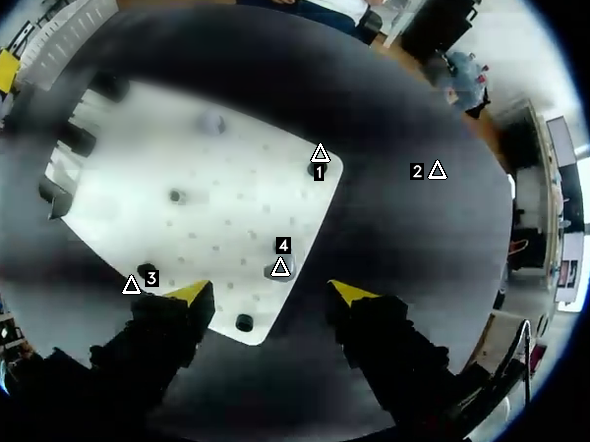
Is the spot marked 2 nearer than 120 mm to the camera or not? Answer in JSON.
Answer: {"result": false}
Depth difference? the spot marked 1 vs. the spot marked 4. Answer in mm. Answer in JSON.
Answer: {"result_mm": 41}
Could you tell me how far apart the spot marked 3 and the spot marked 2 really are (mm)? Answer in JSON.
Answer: {"result_mm": 313}
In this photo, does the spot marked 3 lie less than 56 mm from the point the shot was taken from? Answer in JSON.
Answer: {"result": false}
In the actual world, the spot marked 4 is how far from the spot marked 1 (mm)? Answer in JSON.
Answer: {"result_mm": 91}
